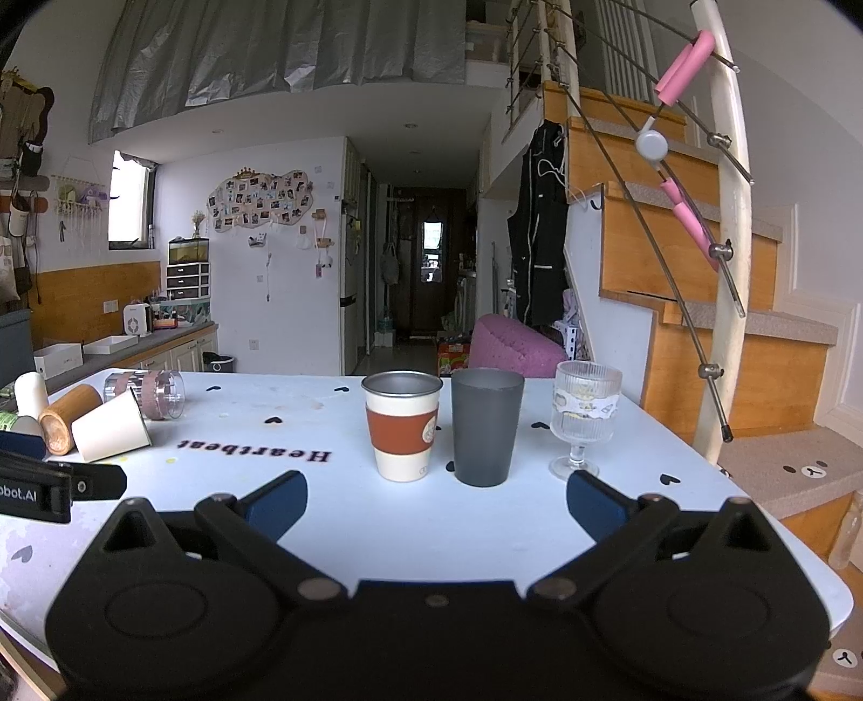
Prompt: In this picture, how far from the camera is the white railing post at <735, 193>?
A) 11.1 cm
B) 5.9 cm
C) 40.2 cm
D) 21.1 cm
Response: C

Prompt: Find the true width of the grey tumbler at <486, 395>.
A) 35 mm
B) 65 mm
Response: B

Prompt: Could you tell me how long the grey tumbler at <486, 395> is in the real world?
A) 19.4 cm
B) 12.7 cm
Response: B

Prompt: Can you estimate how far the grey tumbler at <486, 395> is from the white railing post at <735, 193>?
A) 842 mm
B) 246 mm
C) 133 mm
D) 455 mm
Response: D

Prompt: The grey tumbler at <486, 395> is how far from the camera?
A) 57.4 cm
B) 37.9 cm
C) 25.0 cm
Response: B

